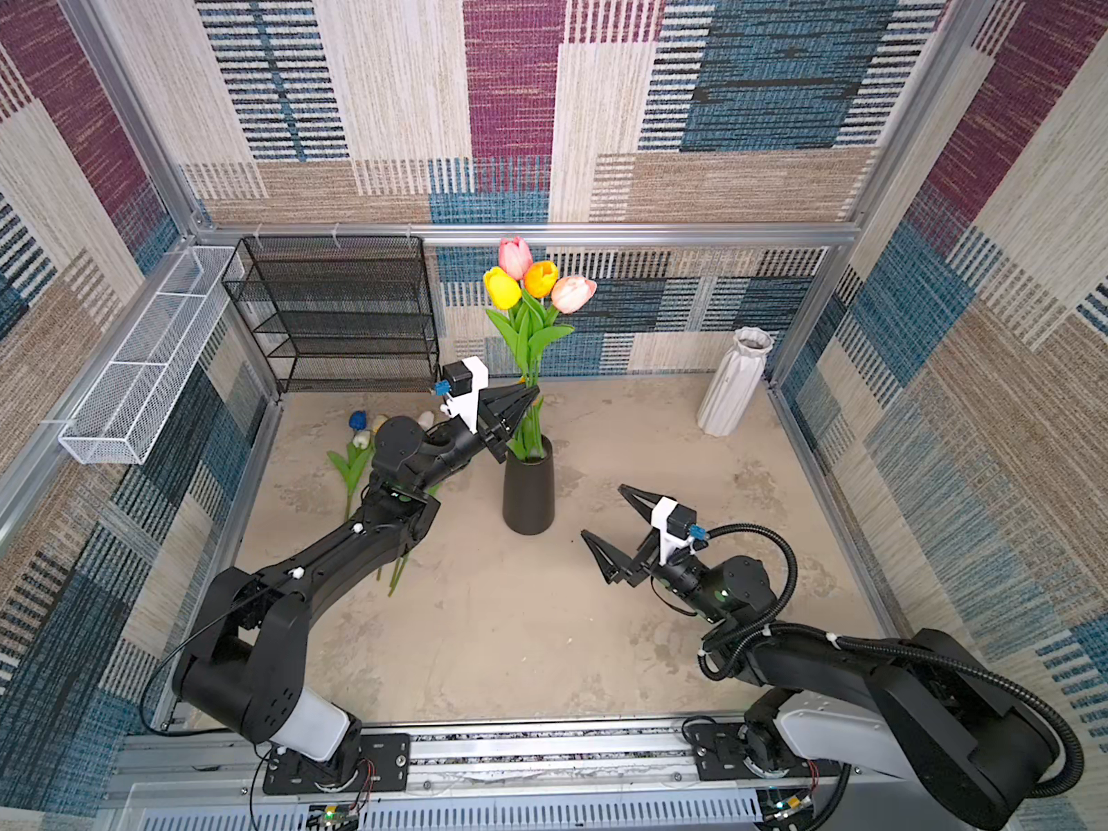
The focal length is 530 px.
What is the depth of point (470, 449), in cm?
67.7
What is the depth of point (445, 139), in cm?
85.6
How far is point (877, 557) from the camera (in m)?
0.960
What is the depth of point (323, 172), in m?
0.891
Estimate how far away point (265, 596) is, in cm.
47.7
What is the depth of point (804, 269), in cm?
108.1
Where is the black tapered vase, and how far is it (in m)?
(528, 489), 0.913 m
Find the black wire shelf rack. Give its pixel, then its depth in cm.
(325, 314), 112.6 cm
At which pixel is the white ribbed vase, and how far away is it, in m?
(726, 399), 1.050 m
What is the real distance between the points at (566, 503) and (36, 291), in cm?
85.0
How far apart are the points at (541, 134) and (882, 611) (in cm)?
101.8
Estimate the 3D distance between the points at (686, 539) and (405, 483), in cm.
35.0
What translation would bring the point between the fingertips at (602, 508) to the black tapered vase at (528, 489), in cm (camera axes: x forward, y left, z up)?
15.9, 10.0, 0.9
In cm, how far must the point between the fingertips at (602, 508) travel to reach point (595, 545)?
5.6
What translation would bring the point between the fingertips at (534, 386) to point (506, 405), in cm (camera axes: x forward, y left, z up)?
-3.7, 3.8, -2.7
